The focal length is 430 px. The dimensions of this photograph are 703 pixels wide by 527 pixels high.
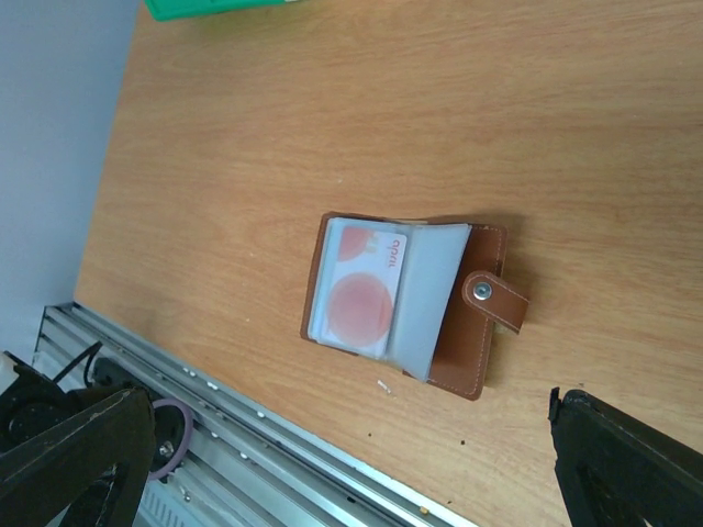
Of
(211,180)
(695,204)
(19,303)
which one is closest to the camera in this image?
(695,204)

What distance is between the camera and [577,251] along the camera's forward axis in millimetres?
242

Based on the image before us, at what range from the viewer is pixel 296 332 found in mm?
360

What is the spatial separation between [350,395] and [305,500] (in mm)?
94

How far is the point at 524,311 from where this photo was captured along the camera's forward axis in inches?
9.17

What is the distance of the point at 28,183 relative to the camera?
621 millimetres

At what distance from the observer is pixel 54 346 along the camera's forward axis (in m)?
0.640

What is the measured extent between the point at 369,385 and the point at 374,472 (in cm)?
5.9

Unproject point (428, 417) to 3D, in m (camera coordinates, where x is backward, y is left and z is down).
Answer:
(-0.281, -0.053, 0.103)

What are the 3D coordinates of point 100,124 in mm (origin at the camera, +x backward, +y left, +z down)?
(-678, 393, -215)

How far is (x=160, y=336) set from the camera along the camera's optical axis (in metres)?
0.479

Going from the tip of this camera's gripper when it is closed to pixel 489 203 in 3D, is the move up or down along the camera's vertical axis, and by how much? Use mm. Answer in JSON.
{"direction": "up", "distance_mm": 70}

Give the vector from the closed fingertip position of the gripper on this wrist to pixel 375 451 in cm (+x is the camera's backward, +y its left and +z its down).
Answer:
(-20.7, -1.8, 10.1)

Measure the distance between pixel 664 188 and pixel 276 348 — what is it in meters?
0.294

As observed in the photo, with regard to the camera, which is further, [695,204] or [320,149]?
[320,149]

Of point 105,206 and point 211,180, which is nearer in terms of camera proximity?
point 211,180

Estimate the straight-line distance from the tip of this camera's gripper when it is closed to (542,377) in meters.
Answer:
0.188

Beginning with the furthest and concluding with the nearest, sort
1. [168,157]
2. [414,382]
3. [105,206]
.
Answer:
[105,206] → [168,157] → [414,382]

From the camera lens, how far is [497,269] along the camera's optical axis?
0.802 feet

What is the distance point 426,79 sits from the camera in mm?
316

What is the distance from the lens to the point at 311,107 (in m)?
0.384

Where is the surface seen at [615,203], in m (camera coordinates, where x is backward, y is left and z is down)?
(-0.234, -0.146, -0.031)

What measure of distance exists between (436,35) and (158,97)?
39.3 centimetres

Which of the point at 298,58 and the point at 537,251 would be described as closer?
the point at 537,251

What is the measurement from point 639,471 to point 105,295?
62.1cm

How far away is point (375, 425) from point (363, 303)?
0.086 metres

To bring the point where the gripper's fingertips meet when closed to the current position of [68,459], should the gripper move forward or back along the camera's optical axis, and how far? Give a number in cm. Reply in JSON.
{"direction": "back", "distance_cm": 2.7}
